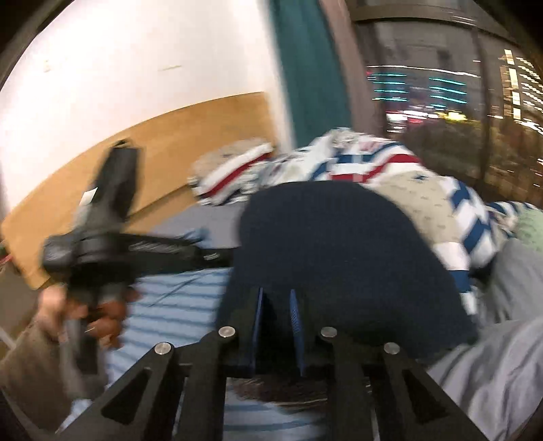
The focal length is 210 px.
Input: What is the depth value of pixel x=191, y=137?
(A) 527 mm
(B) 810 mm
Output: (B) 810 mm
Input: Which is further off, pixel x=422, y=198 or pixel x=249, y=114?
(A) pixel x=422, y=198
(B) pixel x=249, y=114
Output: (B) pixel x=249, y=114
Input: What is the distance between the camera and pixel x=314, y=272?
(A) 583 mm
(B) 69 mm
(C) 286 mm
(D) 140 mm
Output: (D) 140 mm
